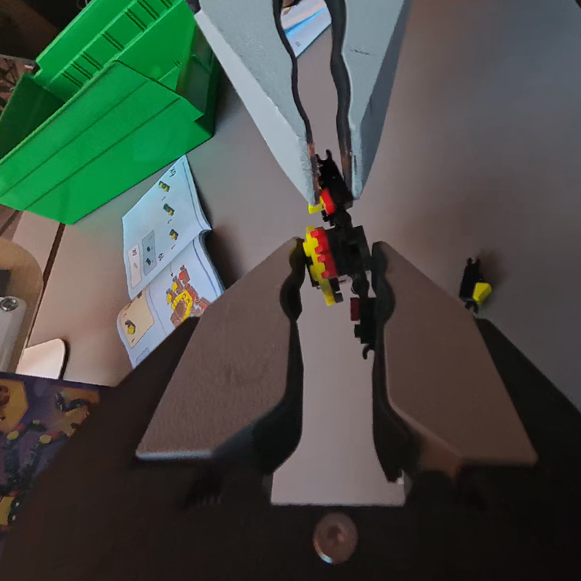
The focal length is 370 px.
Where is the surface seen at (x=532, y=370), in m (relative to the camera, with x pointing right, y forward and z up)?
(0.053, 0.074, -0.017)

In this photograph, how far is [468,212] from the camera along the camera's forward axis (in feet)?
0.612

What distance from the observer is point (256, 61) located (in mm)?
108

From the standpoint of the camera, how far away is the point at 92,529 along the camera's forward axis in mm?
60

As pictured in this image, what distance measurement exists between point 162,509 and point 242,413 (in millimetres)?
19

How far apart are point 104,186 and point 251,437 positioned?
1.506ft

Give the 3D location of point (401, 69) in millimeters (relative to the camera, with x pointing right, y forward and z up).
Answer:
(82, 255, 161)

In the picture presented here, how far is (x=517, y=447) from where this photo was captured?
0.199ft

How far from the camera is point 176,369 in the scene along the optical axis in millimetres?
84

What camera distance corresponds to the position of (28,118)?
0.531 meters

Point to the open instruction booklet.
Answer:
(167,248)

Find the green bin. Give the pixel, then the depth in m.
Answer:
[90,124], 0.366 m

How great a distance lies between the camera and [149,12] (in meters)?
0.457

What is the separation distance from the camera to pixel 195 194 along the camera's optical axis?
0.358 metres

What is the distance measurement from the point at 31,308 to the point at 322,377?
0.926 ft

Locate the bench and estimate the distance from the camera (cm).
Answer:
(520,124), 18.4 cm
